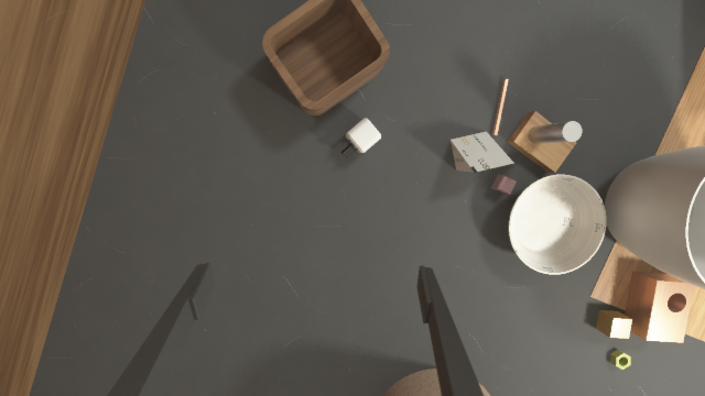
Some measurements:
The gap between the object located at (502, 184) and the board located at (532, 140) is 3.5 cm.
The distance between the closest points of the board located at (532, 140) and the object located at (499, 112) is 1.6 cm.
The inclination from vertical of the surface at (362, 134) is 89°.
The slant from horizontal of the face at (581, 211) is 51°.
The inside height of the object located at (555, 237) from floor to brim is 2.9 cm.
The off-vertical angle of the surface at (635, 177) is 11°.
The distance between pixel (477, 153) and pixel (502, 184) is 5.2 cm.
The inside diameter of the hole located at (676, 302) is 2.4 cm.
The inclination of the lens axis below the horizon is 82°.
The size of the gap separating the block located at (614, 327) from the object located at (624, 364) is 2.7 cm.
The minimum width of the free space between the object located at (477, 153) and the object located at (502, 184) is 1.6 cm.
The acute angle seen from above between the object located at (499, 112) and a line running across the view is 80°.
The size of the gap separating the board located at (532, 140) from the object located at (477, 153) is 2.3 cm.
